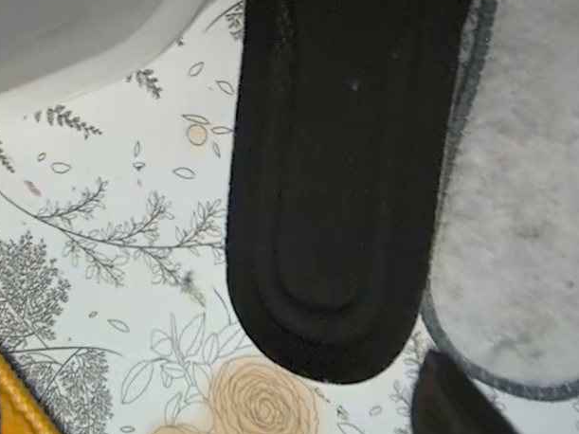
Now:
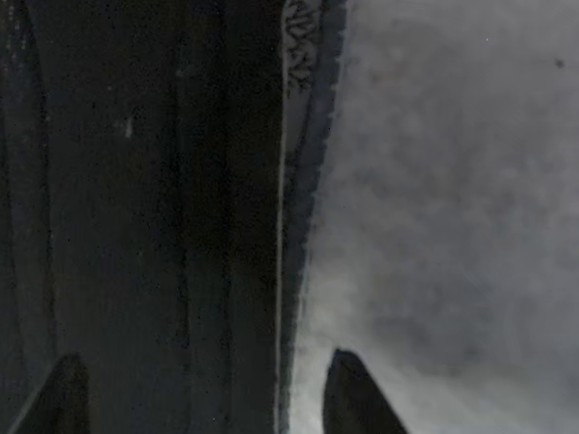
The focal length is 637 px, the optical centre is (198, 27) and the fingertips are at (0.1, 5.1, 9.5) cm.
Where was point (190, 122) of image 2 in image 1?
[393, 86]
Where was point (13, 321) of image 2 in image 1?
[253, 204]
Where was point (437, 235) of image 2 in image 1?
[533, 156]
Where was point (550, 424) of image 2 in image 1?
out of view
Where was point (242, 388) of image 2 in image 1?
[405, 252]
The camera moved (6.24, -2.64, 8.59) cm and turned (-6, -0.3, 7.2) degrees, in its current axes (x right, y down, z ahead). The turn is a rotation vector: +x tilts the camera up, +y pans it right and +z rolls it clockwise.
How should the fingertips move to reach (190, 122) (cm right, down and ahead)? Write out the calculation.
In image 1: (393, 86)
Lens distortion: small
Corrected for the turn = (393, 86) rotated by (6, 0.3, -7.2) degrees = (398, -6)
Disparity in x = 398 - 190 = 208 px
Pixels from centre = 398 - 198 = 200 px
Depth = (focal length * move right - pixels from centre * move ahead) / disparity = (637 * 6.24 - 200 * 8.59) / 208 = (3974.88 - 1718) / 208 = 2256.88 / 208 = 10.9 cm
Right of the camera = (x - centre x) * depth / focal length = (190 - 198) * 10.9 / 637 = -0.1 cm
Down from the camera = (y - centre y) * depth / focal length = (122 - 27) * 10.9 / 637 = 1.6 cm
Offset = (right, down, depth) - fingertips = (-0.1, 1.6, 10.9) - (0.1, 5.1, 9.5) = (-0.2, -3.5, 1.4) cm
Between the fingers? no
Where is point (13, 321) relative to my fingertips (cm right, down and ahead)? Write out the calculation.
In image 1: (253, 204)
Lens distortion: small
Corrected for the turn = (253, 204) rotated by (6, 0.3, -7.2) degrees = (272, 126)
Disparity in x = 272 - 13 = 259 px
Pixels from centre = 272 - 198 = 74 px
Depth = (focal length * move right - pixels from centre * move ahead) / disparity = (637 * 6.24 - 74 * 8.59) / 259 = (3974.88 - 635.66) / 259 = 3339.22 / 259 = 12.9 cm
Right of the camera: about -3.7 cm
Down from the camera: about 5.6 cm
Offset = (right, down, depth) - fingertips = (-3.7, 5.6, 12.9) - (0.1, 5.1, 9.5) = (-3.8, 0.5, 3.4) cm
Between the fingers? no
